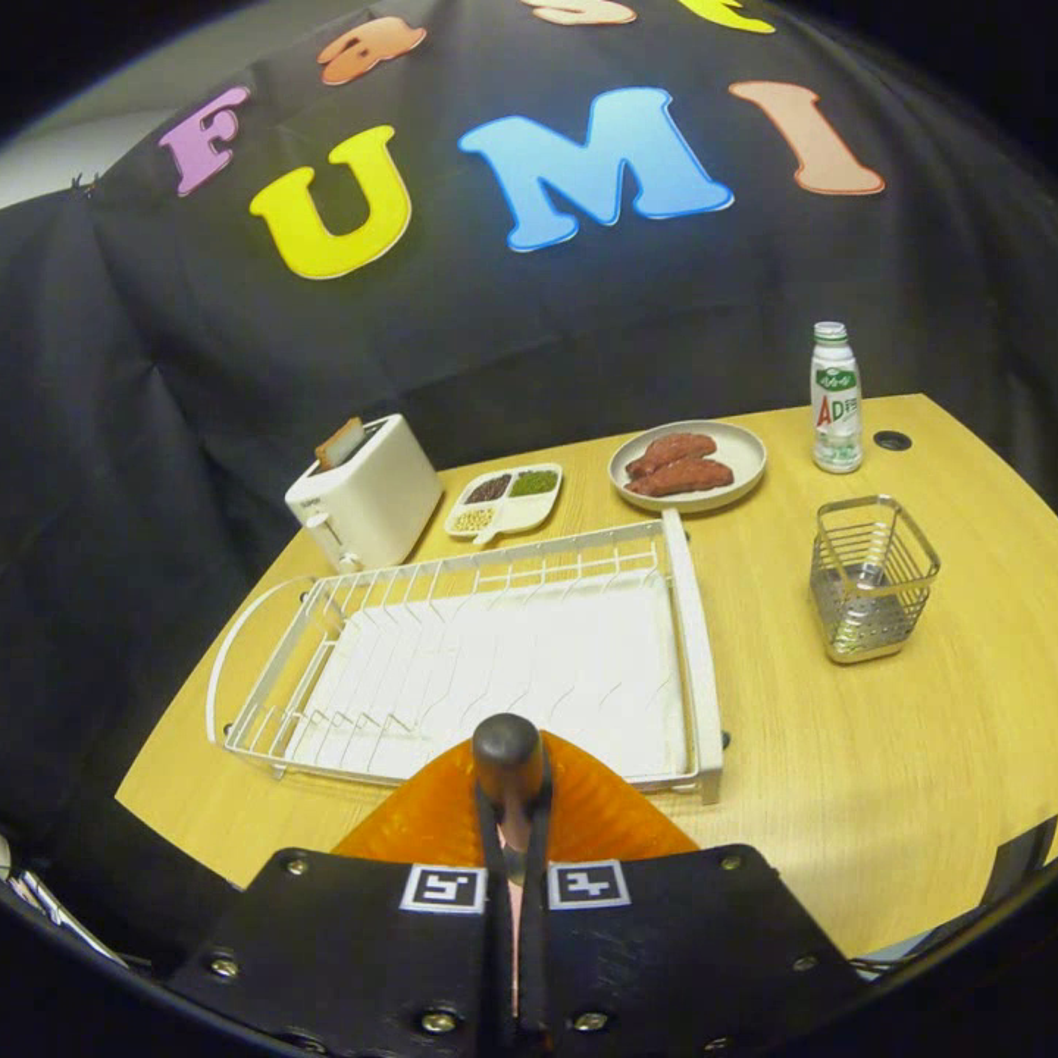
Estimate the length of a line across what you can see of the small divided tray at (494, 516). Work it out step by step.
True span ≈ 16.6 cm
Edges: (444, 520), (562, 484)
Apparent span = sqrt((562 - 444)^2 + (520 - 484)^2) = 123 px
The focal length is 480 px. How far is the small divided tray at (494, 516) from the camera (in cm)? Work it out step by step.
Distance = focal length * true span / apparent span = 480 * 16.6 / 123 = 64.8 cm
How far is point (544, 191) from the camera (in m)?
0.497
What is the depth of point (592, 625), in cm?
40.5
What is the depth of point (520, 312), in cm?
63.4
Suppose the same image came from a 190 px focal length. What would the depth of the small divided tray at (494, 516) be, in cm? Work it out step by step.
Distance = focal length * true span / apparent span = 190 * 16.6 / 123 = 25.6 cm
